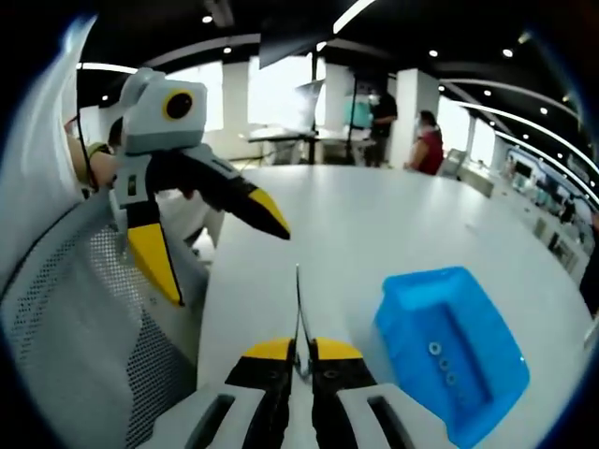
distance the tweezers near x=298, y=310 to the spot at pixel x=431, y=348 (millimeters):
149
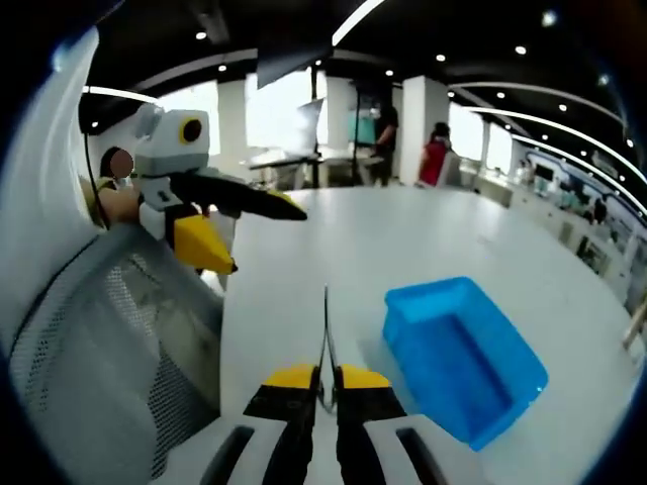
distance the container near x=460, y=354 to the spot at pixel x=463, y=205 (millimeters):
711
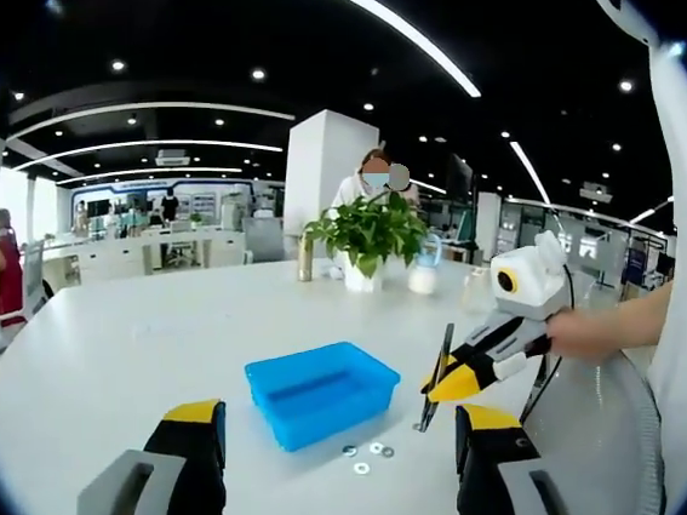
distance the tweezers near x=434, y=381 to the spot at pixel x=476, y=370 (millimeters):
42
